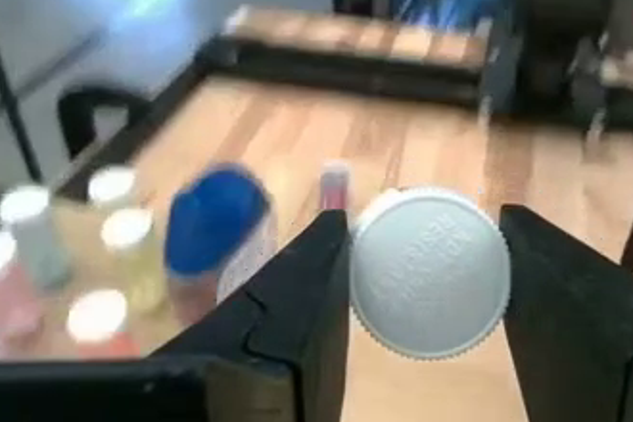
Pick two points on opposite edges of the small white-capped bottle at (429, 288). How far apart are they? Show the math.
Physical size ≈ 2.6 cm
Edges: (429, 187), (429, 359)
Apparent size = 359 - 187 = 172 px
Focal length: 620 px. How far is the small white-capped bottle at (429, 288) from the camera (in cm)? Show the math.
Distance = focal length × physical size / apparent size = 620 × 2.6 / 172 = 9.4 cm
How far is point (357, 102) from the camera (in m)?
0.66
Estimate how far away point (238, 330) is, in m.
0.06
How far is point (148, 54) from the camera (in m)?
2.61
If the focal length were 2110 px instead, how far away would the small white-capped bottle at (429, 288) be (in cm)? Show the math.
Distance = focal length × physical size / apparent size = 2110 × 2.6 / 172 = 31.9 cm
